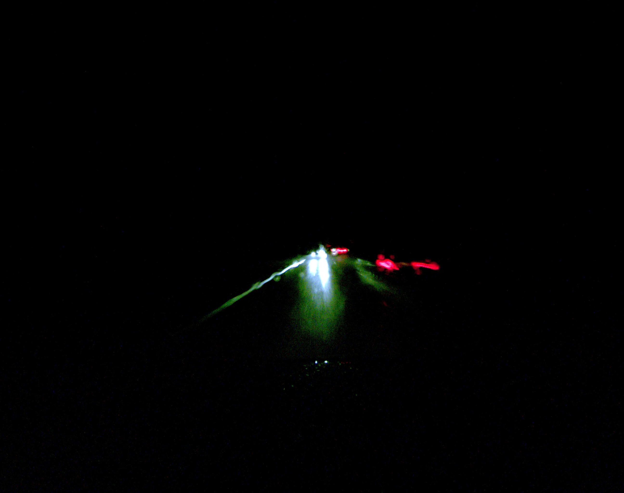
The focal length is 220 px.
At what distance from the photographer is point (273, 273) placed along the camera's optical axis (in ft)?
43.0

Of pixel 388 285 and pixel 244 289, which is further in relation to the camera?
pixel 244 289

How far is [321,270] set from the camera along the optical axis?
15.9 meters

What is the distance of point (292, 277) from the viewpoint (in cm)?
1269

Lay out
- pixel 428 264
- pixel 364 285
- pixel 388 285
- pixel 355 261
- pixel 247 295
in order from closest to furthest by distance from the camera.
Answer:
1. pixel 428 264
2. pixel 388 285
3. pixel 247 295
4. pixel 364 285
5. pixel 355 261

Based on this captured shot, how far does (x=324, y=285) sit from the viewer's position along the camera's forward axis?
9.65 m

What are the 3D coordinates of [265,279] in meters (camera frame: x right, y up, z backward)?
(-2.45, -1.57, -11.39)

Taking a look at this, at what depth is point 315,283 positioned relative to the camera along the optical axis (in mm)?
10255

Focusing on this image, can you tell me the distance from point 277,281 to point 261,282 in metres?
1.30

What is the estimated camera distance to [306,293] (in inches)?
318

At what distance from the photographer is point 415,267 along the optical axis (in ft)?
20.6

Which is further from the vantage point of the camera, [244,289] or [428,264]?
[244,289]

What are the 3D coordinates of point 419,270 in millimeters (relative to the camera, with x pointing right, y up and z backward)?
(3024, -613, -6223)

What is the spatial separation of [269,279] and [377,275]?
5.67 m

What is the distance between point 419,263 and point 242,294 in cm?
579

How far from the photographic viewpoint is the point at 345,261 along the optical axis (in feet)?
80.8

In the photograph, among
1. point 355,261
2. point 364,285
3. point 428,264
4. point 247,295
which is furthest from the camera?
point 355,261

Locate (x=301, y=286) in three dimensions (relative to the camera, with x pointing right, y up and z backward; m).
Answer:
(-0.50, -1.63, -9.58)

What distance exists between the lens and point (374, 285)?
353 inches

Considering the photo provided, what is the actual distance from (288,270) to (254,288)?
25.2 feet

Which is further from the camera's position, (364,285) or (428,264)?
(364,285)

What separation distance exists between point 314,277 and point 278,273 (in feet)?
8.10

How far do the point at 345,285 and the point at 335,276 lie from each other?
2849 millimetres
